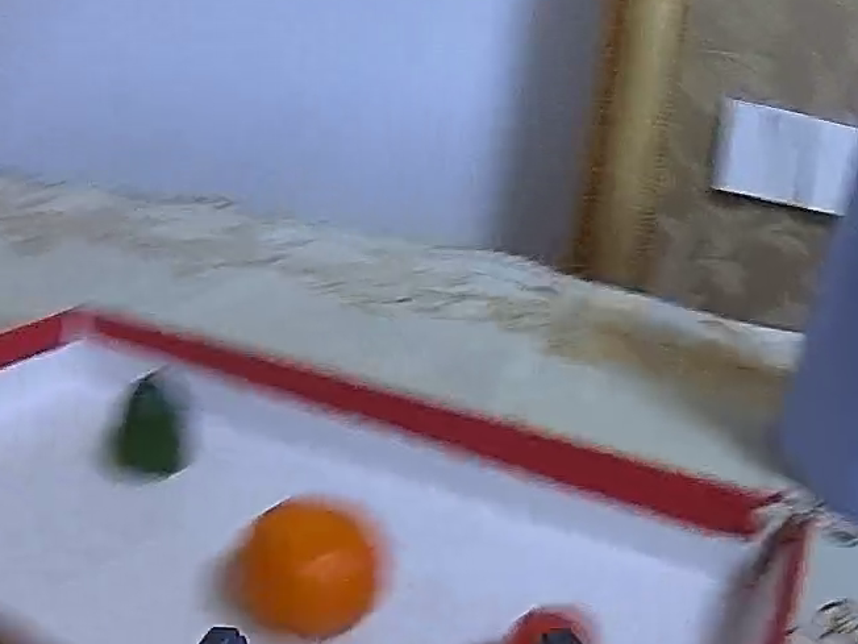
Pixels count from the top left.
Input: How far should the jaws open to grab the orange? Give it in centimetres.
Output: Just about 4.4 cm.
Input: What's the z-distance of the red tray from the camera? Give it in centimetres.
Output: The depth is 37.4 cm.
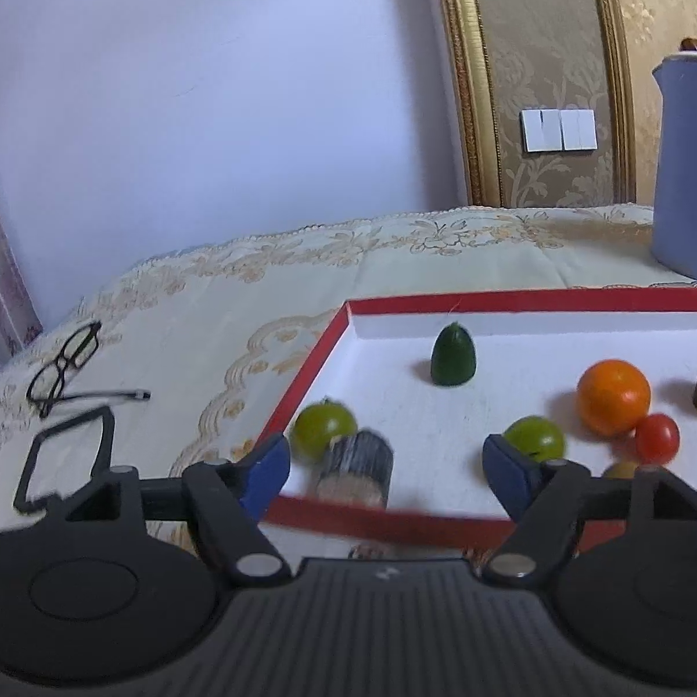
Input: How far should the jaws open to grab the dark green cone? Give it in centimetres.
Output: Just about 2.9 cm.
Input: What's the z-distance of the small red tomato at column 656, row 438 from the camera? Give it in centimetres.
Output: The depth is 18.2 cm.
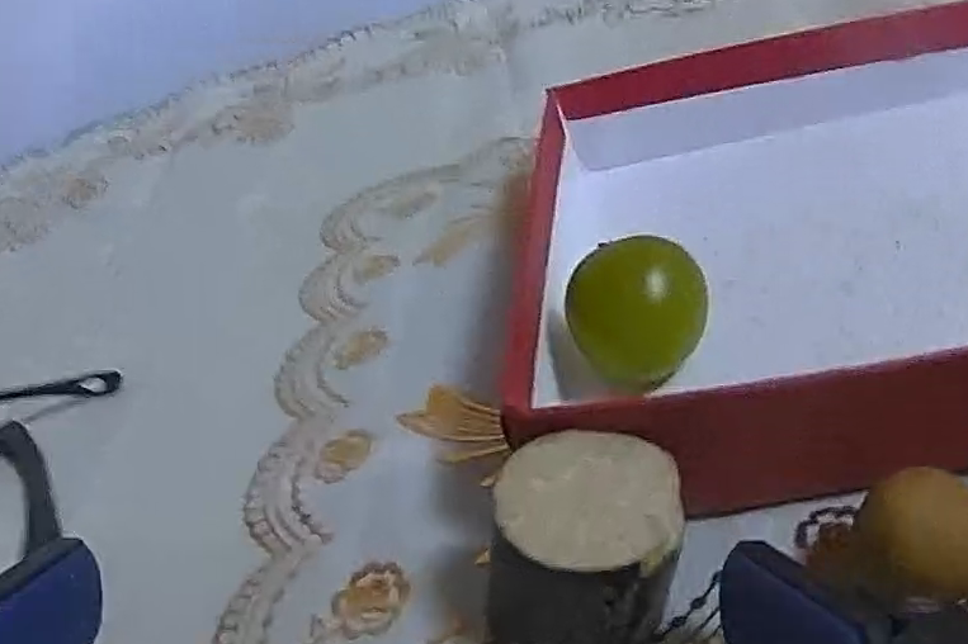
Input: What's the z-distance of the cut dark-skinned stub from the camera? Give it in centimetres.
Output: The depth is 15.2 cm.
